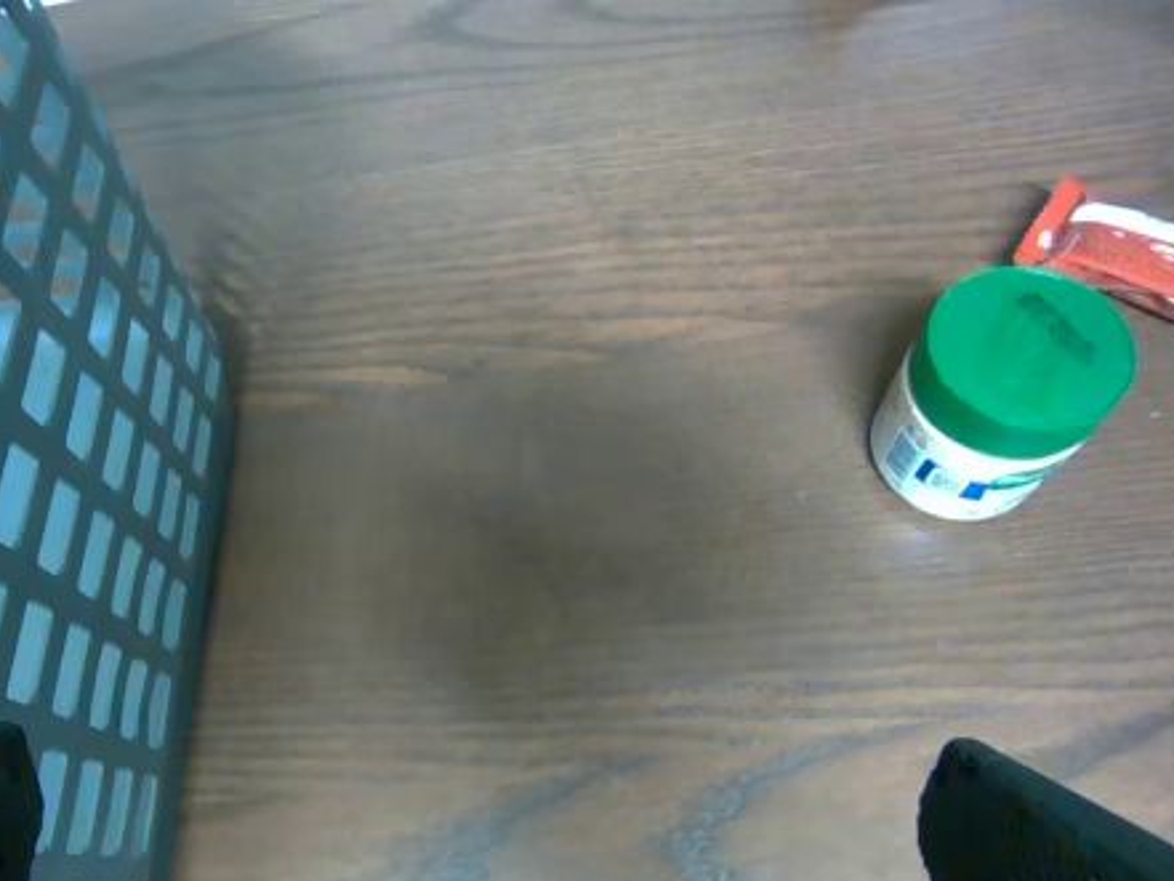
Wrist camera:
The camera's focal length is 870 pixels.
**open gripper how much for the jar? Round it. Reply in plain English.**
A grasp on the jar requires a jaw opening of about 6 cm.

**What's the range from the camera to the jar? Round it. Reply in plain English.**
From the look of it, the jar is 29 cm from the camera.

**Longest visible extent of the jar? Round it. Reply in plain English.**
The physical length of the jar comes to roughly 10 cm.

